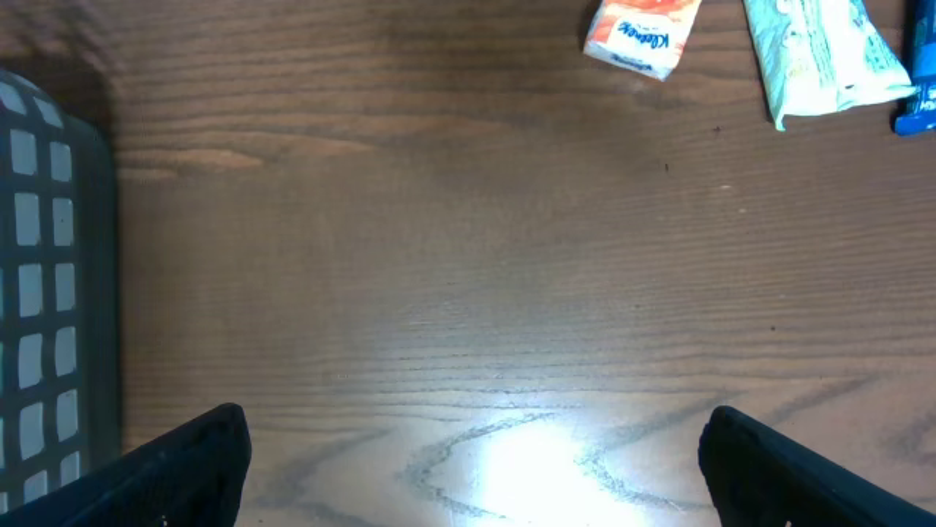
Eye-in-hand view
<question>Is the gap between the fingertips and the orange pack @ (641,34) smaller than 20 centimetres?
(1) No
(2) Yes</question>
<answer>(1) No</answer>
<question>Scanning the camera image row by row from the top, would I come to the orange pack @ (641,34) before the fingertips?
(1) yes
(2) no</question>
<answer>(1) yes</answer>
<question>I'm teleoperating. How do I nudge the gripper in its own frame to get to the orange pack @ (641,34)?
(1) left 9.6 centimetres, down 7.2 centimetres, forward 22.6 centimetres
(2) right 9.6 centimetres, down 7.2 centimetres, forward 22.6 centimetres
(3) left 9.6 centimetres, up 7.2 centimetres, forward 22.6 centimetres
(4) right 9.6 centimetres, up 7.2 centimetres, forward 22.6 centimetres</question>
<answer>(4) right 9.6 centimetres, up 7.2 centimetres, forward 22.6 centimetres</answer>
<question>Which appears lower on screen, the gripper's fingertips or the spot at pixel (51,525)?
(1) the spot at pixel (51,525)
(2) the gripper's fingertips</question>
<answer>(1) the spot at pixel (51,525)</answer>
